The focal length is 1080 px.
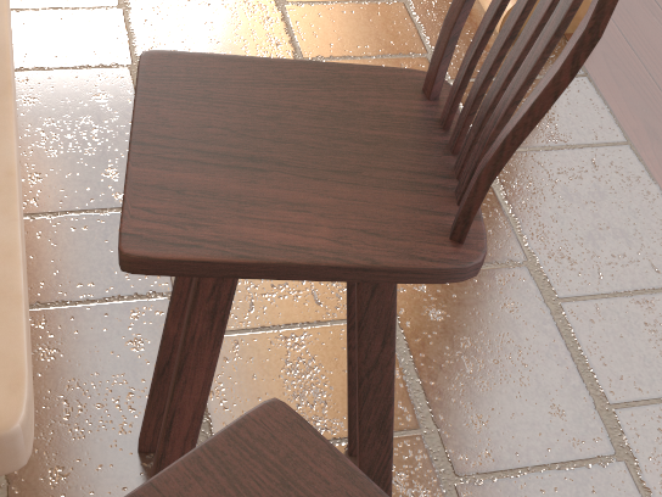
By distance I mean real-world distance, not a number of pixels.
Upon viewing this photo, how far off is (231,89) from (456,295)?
111cm

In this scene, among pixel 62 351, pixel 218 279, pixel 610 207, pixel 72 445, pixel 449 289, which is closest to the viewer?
pixel 218 279

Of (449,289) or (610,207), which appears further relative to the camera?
(610,207)

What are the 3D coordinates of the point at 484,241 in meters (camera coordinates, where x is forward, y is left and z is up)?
(1.26, -0.18, 0.01)

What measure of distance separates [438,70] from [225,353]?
970mm

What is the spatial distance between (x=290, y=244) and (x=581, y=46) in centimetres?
39

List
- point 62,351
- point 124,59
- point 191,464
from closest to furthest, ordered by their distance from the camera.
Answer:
point 191,464
point 62,351
point 124,59

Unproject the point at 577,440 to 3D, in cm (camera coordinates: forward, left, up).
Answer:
(214, -49, -38)

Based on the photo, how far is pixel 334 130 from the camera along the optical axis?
138 centimetres

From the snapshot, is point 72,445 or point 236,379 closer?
point 72,445

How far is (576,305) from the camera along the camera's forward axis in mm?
2415

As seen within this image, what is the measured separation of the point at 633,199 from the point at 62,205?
139 centimetres

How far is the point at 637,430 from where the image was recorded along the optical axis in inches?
85.7

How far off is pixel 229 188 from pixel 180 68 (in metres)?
0.24

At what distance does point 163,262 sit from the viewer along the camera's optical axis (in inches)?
46.7

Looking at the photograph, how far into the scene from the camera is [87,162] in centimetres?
257

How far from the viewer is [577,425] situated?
217 centimetres

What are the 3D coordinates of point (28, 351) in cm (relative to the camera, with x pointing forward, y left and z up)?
(57, 16, -5)

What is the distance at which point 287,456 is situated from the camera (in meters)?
1.02

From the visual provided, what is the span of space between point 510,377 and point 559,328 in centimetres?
19

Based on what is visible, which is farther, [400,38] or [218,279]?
[400,38]

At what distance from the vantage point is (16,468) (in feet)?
1.82

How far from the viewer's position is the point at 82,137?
8.62ft
